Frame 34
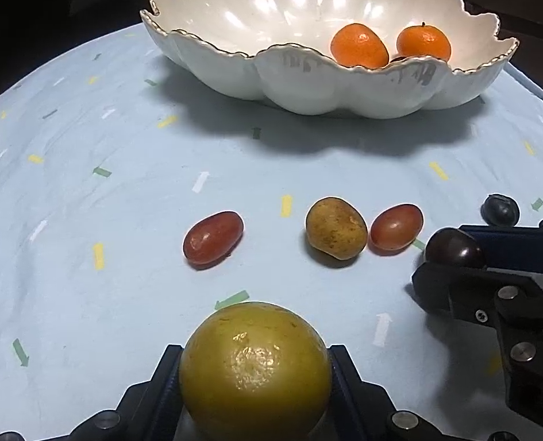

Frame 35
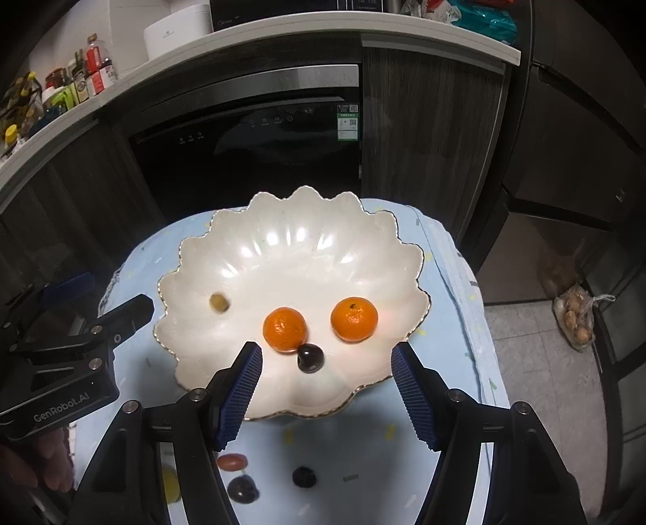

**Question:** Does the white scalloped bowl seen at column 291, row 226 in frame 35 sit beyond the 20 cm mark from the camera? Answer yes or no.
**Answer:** yes

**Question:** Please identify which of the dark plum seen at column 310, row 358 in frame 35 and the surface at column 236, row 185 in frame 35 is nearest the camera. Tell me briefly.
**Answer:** the dark plum seen at column 310, row 358 in frame 35

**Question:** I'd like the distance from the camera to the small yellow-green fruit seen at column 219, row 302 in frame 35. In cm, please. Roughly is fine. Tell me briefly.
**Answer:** Its depth is about 27 cm.

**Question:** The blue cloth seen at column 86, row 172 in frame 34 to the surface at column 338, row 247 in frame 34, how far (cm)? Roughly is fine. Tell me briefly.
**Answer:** Somewhere around 16 cm.

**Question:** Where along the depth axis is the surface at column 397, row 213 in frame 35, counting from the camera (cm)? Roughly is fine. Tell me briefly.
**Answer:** Roughly 37 cm.

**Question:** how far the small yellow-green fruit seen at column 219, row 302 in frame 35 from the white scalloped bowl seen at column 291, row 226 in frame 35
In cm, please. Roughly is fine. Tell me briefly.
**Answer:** ~14 cm

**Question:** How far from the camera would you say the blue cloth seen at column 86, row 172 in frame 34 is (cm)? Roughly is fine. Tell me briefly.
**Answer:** The blue cloth seen at column 86, row 172 in frame 34 sits about 20 cm away.

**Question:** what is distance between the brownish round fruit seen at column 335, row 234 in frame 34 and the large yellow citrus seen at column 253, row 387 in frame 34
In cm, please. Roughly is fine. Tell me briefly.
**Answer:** It's about 8 cm.

